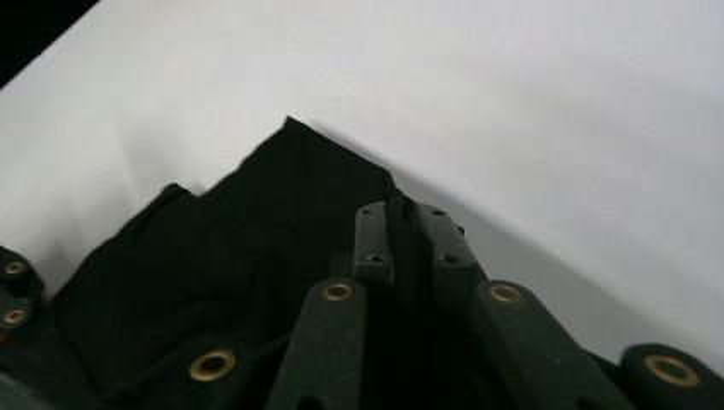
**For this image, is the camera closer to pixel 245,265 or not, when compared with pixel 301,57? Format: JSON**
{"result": true}

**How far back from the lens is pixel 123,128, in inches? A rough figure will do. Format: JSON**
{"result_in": 11}

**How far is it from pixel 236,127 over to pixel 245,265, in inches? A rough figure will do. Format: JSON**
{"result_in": 4}

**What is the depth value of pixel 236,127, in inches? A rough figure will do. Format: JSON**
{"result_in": 8}

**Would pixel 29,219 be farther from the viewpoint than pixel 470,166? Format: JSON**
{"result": true}

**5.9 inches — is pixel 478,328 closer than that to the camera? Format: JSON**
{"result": true}

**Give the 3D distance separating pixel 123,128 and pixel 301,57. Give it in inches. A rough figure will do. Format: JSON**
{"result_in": 6}

